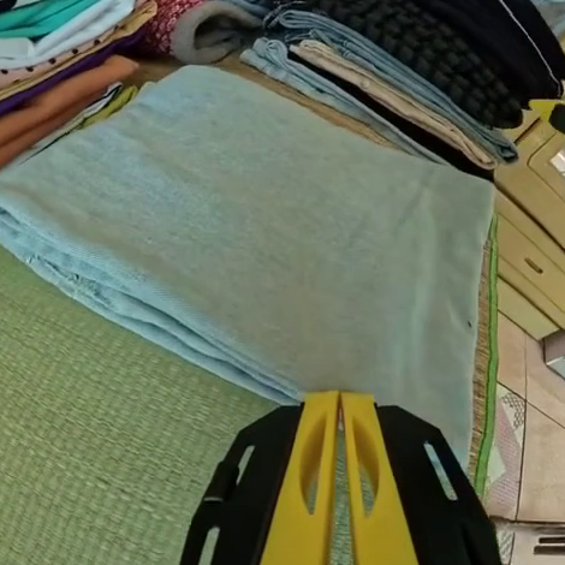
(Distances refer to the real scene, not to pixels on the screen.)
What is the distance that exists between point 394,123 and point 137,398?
0.533 metres

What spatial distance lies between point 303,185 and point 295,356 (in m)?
0.174

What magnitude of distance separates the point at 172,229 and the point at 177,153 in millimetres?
88

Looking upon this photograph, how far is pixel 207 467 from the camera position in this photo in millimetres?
202

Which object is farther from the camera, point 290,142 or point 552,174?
point 552,174

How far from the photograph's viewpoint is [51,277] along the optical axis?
9.82 inches

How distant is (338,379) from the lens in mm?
236

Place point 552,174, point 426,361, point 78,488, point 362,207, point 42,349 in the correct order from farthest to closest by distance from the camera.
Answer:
point 552,174 → point 362,207 → point 426,361 → point 42,349 → point 78,488

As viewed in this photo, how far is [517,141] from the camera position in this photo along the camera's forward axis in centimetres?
90.1

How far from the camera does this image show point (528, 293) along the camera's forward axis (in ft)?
4.135

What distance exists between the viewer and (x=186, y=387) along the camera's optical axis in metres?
0.234

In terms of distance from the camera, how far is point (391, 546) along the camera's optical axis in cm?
5.3

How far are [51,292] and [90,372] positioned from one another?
85 millimetres

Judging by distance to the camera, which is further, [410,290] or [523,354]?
[523,354]

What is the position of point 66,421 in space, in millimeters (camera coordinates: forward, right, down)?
(201, -156, 81)

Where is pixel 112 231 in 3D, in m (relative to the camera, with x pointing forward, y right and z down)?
(0.248, -0.127, -0.046)

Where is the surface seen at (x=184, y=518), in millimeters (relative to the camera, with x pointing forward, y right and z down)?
(178, -71, 145)

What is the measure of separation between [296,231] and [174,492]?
226mm

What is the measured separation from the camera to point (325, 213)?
12.70 inches

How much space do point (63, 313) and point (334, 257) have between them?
0.752ft

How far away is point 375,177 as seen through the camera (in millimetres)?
374

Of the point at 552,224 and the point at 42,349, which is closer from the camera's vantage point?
the point at 42,349

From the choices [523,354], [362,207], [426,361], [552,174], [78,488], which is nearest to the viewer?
[78,488]
